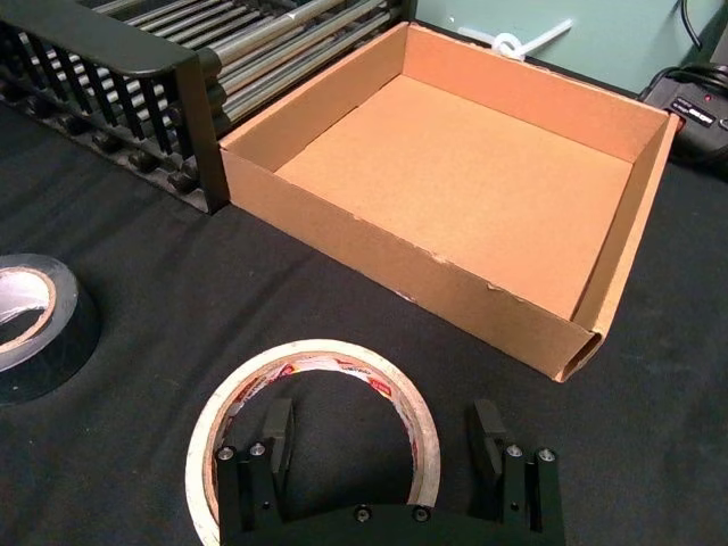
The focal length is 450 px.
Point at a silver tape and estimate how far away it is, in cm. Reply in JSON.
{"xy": [43, 355], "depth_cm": 16.8}
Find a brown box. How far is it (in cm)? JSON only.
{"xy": [484, 182], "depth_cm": 28.1}
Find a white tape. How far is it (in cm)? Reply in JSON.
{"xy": [309, 355], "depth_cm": 19.2}
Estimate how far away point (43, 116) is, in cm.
29.1
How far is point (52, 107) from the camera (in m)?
0.292
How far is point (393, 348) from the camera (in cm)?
20.4
